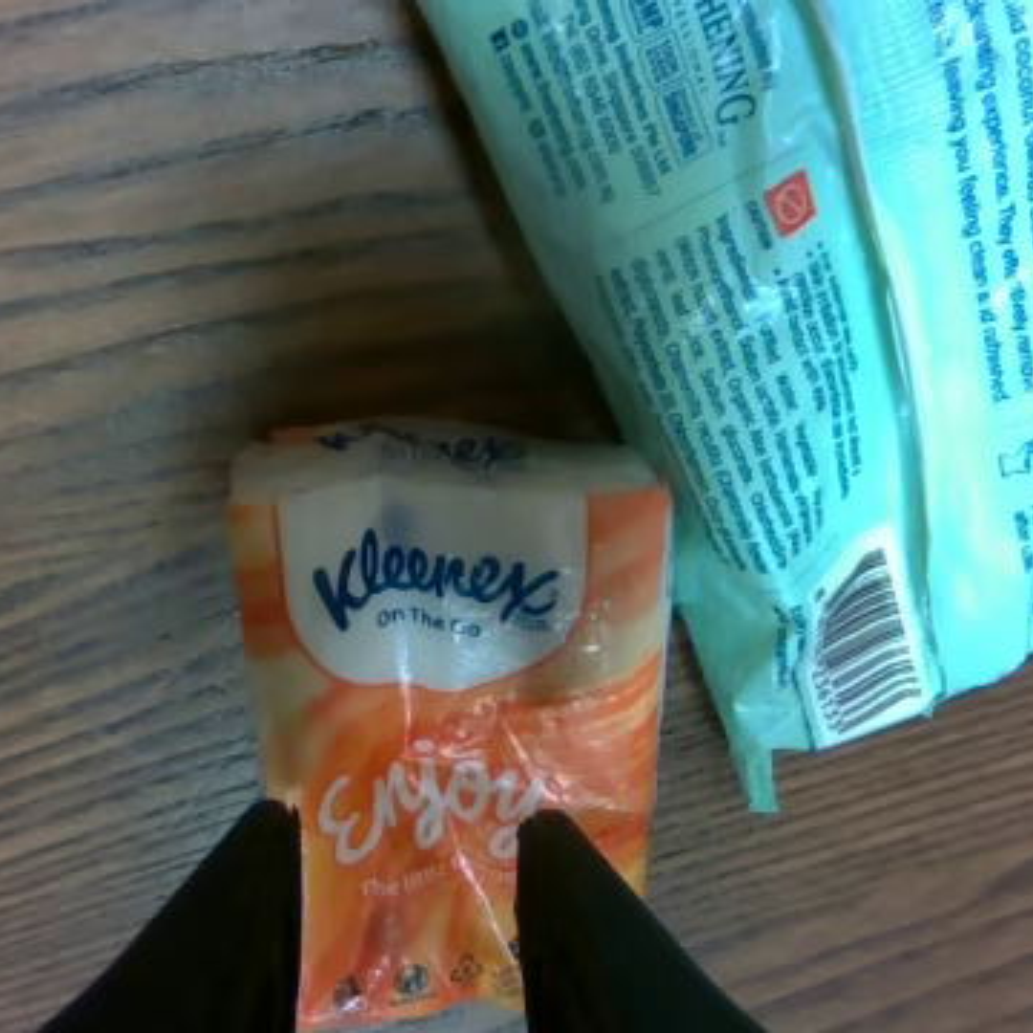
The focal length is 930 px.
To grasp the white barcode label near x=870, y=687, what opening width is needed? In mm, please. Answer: Somewhere near 13 mm.
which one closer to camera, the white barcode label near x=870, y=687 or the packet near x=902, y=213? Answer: the packet
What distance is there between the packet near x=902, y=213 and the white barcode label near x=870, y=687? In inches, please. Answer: That's roughly 2.3 in.
